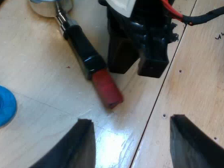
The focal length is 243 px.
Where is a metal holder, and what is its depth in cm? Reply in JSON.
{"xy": [75, 39], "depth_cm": 31.2}
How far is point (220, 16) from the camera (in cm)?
39.5
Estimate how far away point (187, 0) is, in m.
0.397
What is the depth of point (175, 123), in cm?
11.0
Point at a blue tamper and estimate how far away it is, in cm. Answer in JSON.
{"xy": [2, 105], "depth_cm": 27.2}
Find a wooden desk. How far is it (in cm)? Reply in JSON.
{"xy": [31, 63], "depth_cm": 31.6}
